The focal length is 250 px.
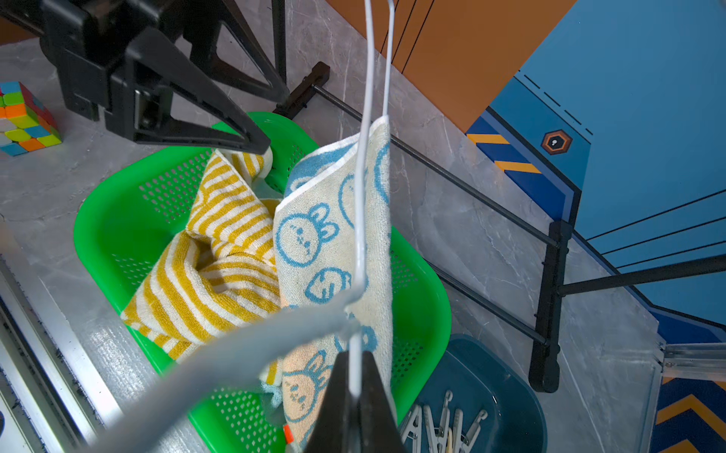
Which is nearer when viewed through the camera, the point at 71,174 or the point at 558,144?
the point at 71,174

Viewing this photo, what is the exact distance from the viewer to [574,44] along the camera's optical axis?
15.18 inches

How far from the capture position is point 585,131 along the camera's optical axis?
43.3 cm

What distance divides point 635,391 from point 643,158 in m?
0.370

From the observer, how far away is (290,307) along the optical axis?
9.73 inches

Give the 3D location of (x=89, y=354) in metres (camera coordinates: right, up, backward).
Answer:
(-0.302, -0.142, -0.288)

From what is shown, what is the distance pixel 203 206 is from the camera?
273mm

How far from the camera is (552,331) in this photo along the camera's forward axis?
414 mm

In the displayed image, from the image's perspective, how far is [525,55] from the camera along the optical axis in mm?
433

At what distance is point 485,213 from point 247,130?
47.7cm

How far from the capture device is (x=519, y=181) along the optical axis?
55.7 cm

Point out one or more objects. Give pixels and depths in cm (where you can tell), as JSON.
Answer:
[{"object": "dark bin", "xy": [511, 393], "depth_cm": 34.2}, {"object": "wire hanger", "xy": [360, 220]}]

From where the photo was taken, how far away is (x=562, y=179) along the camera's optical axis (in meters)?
0.496

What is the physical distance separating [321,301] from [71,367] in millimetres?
297

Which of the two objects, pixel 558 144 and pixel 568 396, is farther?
pixel 558 144

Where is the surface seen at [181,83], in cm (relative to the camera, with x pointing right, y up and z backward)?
(-9.1, 6.7, -13.2)

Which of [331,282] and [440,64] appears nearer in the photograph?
[331,282]

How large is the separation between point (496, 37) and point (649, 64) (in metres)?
0.210
